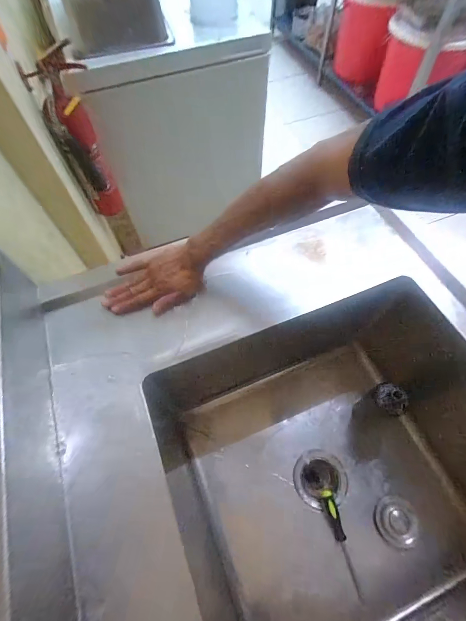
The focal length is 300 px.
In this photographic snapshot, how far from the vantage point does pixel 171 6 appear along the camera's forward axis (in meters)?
1.015

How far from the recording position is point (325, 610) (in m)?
0.546

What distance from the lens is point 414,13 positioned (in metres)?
1.639

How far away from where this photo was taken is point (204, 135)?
4.262ft

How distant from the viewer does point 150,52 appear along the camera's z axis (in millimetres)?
922

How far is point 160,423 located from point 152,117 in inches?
42.98

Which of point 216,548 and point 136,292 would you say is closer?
point 136,292

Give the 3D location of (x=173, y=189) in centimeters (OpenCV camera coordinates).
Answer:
(-29.0, -59.1, 147.1)

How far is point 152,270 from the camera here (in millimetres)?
519

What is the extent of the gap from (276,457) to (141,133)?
1.221 m

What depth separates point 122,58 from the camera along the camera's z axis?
90.7cm

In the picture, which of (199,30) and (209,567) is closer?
(209,567)

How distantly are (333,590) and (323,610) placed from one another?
36 mm

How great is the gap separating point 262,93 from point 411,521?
1.475 metres

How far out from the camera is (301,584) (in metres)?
0.570

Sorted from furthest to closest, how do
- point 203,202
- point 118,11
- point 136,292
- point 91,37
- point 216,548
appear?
point 203,202, point 91,37, point 118,11, point 216,548, point 136,292

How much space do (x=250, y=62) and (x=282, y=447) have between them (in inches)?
49.40

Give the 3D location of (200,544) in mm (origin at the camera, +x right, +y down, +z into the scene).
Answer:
(-62, 450, 578)

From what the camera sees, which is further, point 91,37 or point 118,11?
point 91,37

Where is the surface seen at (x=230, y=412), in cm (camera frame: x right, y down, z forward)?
(-0.5, 24.0, 70.7)

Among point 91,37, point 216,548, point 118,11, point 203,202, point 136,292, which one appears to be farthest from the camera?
point 203,202

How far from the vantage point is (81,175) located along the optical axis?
984 mm

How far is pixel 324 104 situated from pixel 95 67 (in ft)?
6.219
